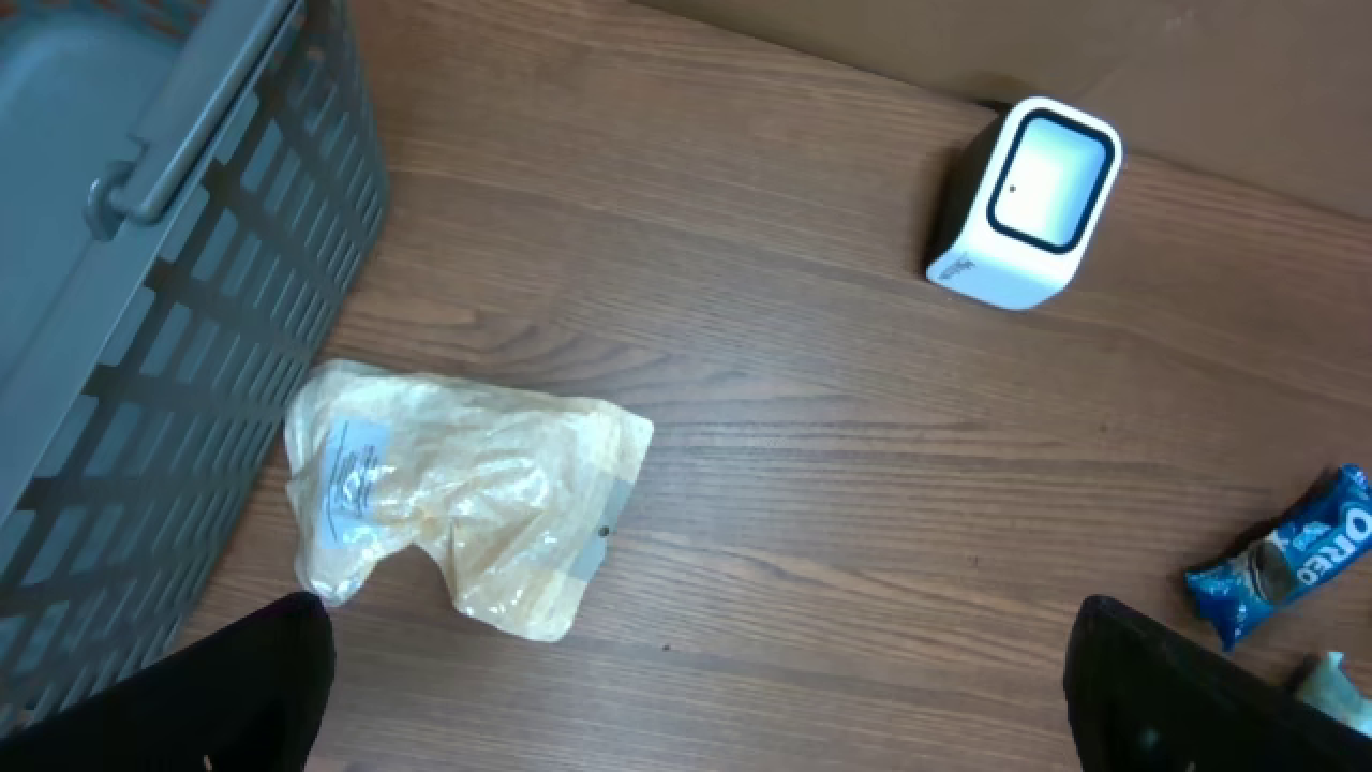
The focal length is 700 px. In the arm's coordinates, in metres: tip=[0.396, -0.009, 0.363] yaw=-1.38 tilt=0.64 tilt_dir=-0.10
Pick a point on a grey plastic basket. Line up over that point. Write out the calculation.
Grey plastic basket: at (136, 206)
Spot straight below the gripper: (567, 525)
Gap right in the picture ~ -0.124 m
Gap up in the picture ~ 0.090 m
Picture right, in the arm's axes = (cos(yaw), sin(yaw)) = (cos(-1.38), sin(-1.38)) = (0.190, -0.982)
Picture up, in the arm's axes = (-sin(yaw), cos(yaw)) = (0.982, 0.190)
Move = gap right * picture right + gap up * picture up = -0.124 * (0.190, -0.982) + 0.090 * (0.982, 0.190) = (0.065, 0.139) m
Goal = tip + move = (0.396, -0.009) + (0.065, 0.139) = (0.461, 0.130) m
Distance to move = sqrt(0.065**2 + 0.139**2) = 0.153 m
Lined up before moving (within 0.02 m)? 0.153 >= 0.02, so no
